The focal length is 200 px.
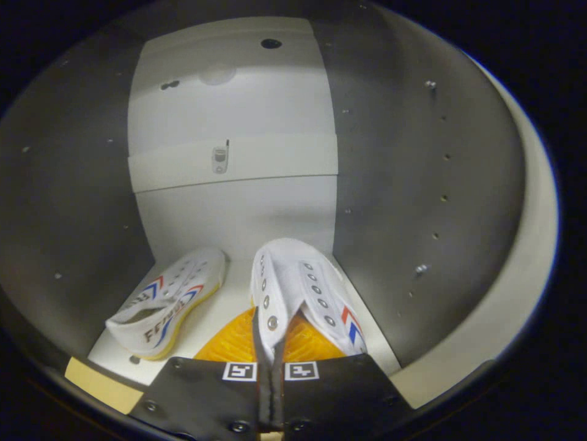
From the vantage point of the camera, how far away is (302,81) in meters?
0.251

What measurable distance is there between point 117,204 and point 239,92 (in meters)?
0.283

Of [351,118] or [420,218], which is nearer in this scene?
[420,218]

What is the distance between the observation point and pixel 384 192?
0.171 metres

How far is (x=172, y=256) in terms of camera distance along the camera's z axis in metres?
0.334

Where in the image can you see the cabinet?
[57, 202]

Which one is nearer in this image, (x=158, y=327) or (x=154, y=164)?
(x=158, y=327)

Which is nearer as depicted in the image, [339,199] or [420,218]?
[420,218]

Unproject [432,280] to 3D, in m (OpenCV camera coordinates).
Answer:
(0.094, 0.043, 0.104)

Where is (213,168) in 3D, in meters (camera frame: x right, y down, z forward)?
(-0.122, -0.095, 0.286)

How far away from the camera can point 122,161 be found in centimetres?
23.2

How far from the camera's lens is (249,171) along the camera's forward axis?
29.6 cm

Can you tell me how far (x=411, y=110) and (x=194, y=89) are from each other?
12.42 inches

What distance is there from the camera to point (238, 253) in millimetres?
347

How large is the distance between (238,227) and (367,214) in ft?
0.692

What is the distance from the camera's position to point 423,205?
117mm

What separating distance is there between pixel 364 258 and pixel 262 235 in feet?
0.591

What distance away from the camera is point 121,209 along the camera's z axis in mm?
236
